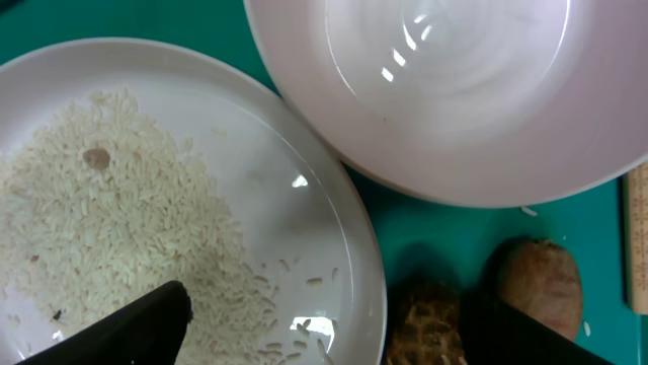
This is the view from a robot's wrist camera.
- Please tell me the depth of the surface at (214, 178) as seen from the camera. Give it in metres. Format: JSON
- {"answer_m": 0.132}
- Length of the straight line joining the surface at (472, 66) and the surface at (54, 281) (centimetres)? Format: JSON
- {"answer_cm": 19.4}
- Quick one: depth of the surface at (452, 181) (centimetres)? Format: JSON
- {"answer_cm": 9.1}
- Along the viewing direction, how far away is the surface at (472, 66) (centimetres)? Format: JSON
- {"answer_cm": 11.7}
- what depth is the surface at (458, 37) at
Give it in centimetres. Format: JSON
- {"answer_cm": 11.6}
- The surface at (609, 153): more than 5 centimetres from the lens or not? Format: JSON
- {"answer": true}
